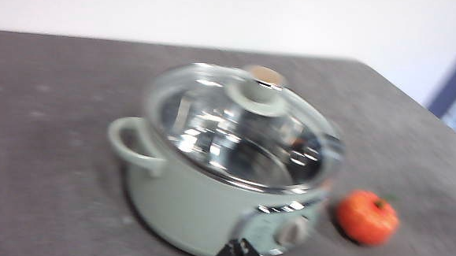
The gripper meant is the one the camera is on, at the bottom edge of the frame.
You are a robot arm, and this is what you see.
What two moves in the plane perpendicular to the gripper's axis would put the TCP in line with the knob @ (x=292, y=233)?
right: 0.056 m, then down: 0.111 m
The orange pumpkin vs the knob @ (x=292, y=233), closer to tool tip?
the knob
